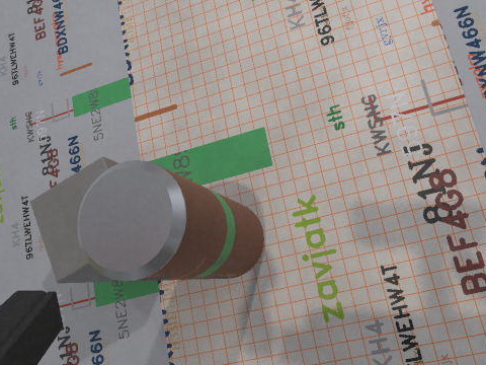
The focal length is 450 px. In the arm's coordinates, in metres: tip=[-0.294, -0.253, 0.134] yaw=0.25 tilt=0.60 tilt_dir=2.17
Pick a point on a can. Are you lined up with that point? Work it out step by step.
Can: at (164, 227)
Where the gripper would land if lowered vertically: (349, 286)
Offset right in the picture ≈ -0.063 m
Offset up in the picture ≈ 0.027 m
Picture right, in the arm's axes = (cos(yaw), sin(yaw)) = (cos(0.25), sin(0.25)) = (0.969, 0.247)
Picture up, in the arm's axes = (-sin(yaw), cos(yaw)) = (-0.247, 0.969)
Move = offset right · picture right + offset up · picture up = -0.063 · (0.969, 0.247) + 0.027 · (-0.247, 0.969) = (-0.068, 0.011) m
Goal = tip + move = (-0.294, -0.253) + (-0.068, 0.011) = (-0.362, -0.242) m
Distance to move = √((-0.068)² + 0.011²) = 0.069 m
Lined up (within 0.02 m)? 0.069 ≥ 0.02, so no
